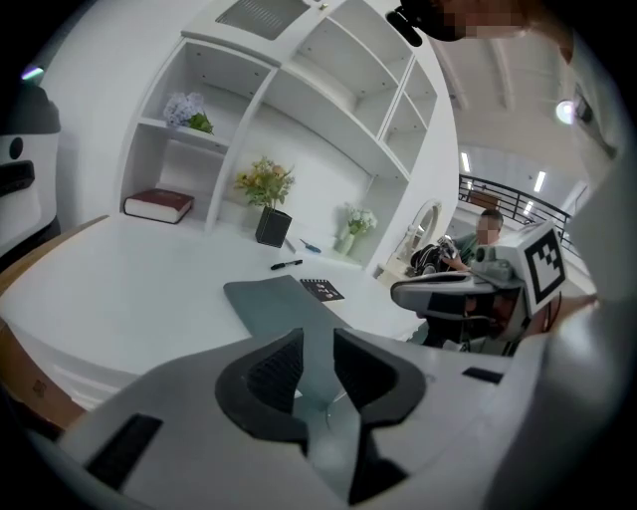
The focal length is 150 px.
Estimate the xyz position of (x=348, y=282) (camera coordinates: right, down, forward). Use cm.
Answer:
(10.8, 9.4, 51.6)

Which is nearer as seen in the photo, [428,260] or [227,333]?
[227,333]

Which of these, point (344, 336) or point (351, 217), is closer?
point (344, 336)

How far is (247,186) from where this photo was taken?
0.48 meters

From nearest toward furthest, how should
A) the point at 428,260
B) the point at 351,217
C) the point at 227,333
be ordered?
the point at 227,333
the point at 351,217
the point at 428,260

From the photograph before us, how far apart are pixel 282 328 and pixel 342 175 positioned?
773 mm

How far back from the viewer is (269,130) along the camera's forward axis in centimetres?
48.2

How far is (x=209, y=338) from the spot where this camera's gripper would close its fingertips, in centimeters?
14.5

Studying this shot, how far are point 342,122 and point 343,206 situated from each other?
45.4 cm

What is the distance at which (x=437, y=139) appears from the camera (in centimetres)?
94.8

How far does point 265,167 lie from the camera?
0.48 meters

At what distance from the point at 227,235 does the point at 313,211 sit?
1.443 ft

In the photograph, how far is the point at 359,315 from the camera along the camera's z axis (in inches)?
13.22

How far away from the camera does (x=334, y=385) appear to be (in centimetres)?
14.1

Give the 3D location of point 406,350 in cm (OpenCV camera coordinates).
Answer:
(4.5, 4.8, 6.3)

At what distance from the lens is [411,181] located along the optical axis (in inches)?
25.19

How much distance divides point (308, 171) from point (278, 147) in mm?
171

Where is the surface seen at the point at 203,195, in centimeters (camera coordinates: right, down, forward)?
(-44.2, -23.2, 47.6)

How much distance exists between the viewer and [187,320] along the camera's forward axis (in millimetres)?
143

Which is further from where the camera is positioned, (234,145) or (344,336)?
(234,145)

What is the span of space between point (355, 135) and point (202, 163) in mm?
584

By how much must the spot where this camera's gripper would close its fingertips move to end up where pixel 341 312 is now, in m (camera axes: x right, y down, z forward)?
(0.044, 0.071, 0.206)

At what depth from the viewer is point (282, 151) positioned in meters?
0.55

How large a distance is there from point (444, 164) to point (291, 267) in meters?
1.87

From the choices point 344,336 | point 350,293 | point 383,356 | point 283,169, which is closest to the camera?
point 383,356

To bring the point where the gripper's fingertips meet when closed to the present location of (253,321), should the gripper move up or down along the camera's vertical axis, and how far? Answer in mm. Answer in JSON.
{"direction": "down", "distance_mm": 34}

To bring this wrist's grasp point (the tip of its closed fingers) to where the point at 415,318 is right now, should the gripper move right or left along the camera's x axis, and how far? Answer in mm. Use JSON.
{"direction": "right", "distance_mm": 336}
